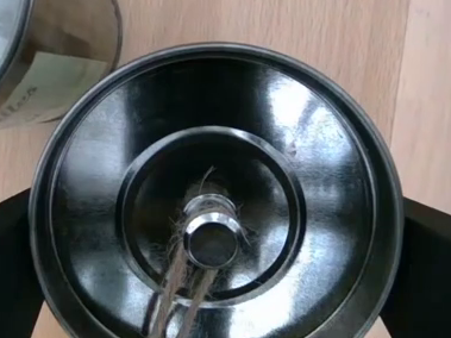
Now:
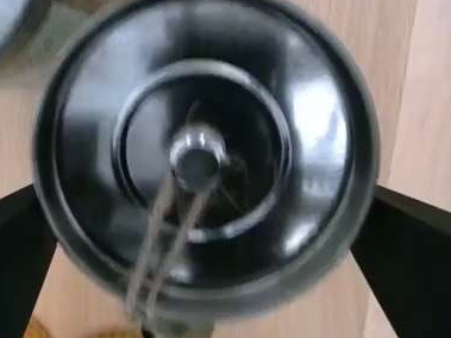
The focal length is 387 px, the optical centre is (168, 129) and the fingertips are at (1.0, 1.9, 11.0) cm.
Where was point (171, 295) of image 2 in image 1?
out of view
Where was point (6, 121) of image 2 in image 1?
out of view
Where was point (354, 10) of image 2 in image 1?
[343, 42]
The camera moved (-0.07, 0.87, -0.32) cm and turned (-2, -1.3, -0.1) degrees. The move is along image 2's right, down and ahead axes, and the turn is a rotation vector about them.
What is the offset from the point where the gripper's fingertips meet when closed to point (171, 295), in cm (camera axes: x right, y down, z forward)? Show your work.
Match in image 1: out of view, so can't triangulate
Depth by eye ≈ 8.5 cm
Right of the camera = (x - centre x) · depth / focal length = (171 - 168) · 8.5 / 387 = 0.1 cm
Down from the camera = (y - centre y) · depth / focal length = (295 - 129) · 8.5 / 387 = 3.6 cm
Offset = (right, down, depth) - fingertips = (0.1, 3.6, 8.5) - (1.0, 1.9, 11.0) = (-0.9, 1.7, -2.5) cm
Would closing now pinch that exact spot? maybe
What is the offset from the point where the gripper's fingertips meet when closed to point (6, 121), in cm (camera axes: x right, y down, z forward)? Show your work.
Match in image 1: out of view, so can't triangulate
Depth by eye ≈ 17.9 cm
Right of the camera = (x - centre x) · depth / focal length = (6 - 168) · 17.9 / 387 = -7.5 cm
Down from the camera = (y - centre y) · depth / focal length = (121 - 129) · 17.9 / 387 = -0.4 cm
Offset = (right, down, depth) - fingertips = (-7.5, -0.4, 17.9) - (1.0, 1.9, 11.0) = (-8.5, -2.3, 6.9) cm
Would closing now pinch that exact spot? no
